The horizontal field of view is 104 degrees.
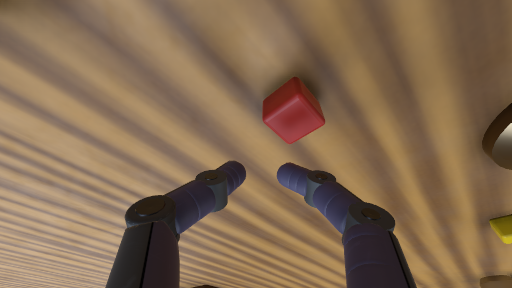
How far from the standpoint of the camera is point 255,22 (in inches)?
5.15

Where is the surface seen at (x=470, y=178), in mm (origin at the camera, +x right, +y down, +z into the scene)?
(248, 40, 234)

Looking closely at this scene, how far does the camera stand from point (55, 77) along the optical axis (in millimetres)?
163

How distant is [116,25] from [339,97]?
0.170 m

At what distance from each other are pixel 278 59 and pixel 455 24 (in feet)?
0.369

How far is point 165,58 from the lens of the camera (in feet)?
0.489

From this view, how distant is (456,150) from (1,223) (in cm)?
70.2

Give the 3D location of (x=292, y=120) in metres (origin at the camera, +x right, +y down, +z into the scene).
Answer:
(0.027, -0.017, 0.147)

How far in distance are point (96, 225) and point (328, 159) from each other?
1.350ft

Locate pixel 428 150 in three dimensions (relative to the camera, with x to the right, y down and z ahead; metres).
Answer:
(0.175, 0.007, 0.205)

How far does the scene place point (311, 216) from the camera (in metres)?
0.310

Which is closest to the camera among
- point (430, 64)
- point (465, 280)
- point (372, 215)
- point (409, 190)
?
point (372, 215)

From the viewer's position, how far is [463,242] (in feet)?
1.175

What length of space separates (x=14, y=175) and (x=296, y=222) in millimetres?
393

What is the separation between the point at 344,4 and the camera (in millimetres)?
123

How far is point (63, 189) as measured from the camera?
28.0 centimetres

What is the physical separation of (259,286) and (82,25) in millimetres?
752

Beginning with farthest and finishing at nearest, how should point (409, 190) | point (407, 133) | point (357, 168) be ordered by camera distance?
point (409, 190), point (357, 168), point (407, 133)

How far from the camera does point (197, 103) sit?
17.5 centimetres

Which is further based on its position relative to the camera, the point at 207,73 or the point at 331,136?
the point at 331,136

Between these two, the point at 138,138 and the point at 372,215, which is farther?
the point at 138,138

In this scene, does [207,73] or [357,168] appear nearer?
[207,73]

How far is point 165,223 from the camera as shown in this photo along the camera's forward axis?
7.8 cm
